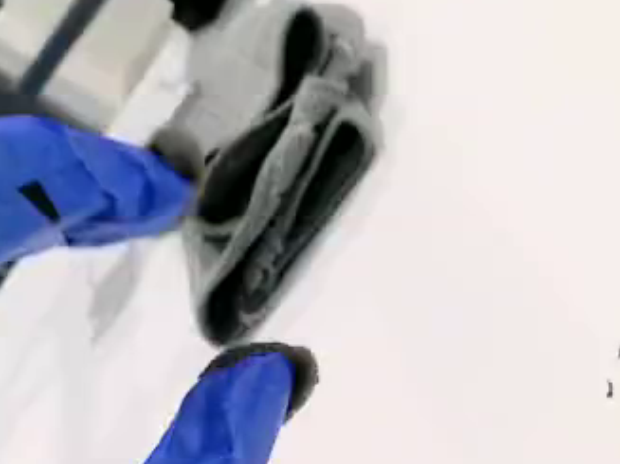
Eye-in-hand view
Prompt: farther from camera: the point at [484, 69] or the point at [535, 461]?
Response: The point at [484, 69].

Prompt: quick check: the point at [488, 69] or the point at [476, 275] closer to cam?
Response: The point at [476, 275].

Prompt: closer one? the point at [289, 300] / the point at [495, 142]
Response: The point at [495, 142].

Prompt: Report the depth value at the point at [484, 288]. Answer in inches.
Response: 8.3 inches.

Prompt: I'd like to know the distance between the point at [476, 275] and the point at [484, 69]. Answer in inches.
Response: 2.9 inches.

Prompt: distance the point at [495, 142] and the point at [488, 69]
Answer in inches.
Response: 1.3 inches.

